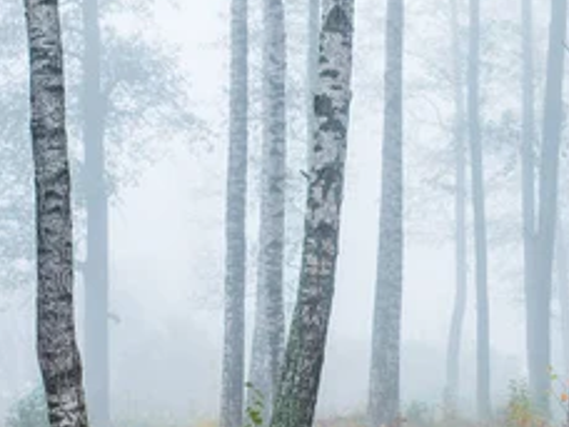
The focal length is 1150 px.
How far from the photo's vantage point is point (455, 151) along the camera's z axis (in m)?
36.9

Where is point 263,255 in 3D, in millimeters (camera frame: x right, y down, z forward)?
(-347, 744, 20344)

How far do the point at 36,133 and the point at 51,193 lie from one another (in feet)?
1.43

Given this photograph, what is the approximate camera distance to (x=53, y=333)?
799 centimetres

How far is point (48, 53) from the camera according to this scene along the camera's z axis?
836 cm

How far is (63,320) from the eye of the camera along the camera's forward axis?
316 inches

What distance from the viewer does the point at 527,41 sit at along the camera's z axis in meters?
34.0

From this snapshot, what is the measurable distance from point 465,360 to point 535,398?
20.2 metres

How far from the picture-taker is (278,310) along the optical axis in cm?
1957

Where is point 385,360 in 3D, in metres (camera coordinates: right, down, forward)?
(1.98, 2.89, 22.58)

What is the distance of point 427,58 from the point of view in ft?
133

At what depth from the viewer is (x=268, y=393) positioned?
21.8 m

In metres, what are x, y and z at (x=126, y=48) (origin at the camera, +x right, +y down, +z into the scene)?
(-4.26, -4.50, 33.20)

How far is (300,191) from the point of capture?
124ft
